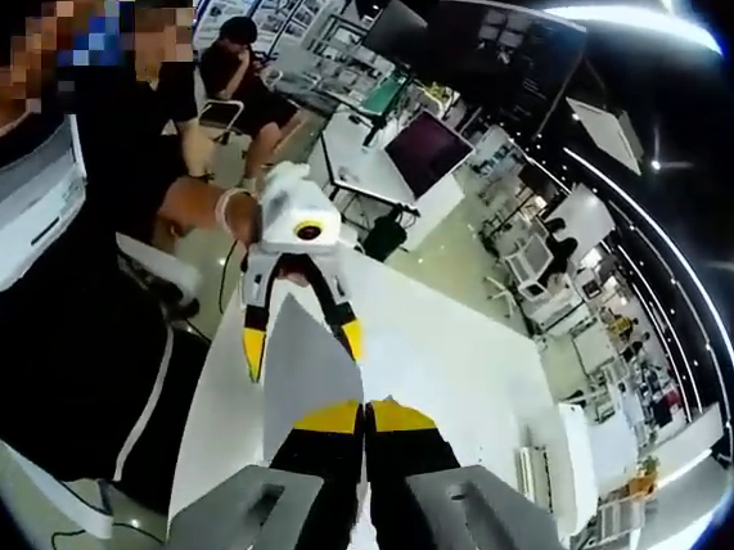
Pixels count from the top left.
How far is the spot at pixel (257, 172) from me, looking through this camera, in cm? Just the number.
167.2
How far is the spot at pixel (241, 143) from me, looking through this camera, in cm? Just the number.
204.0
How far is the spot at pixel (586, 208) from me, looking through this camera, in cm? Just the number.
409.5
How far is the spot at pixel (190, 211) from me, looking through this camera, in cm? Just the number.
34.2
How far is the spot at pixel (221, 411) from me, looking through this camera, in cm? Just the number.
30.7
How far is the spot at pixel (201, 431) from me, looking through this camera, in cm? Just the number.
27.2
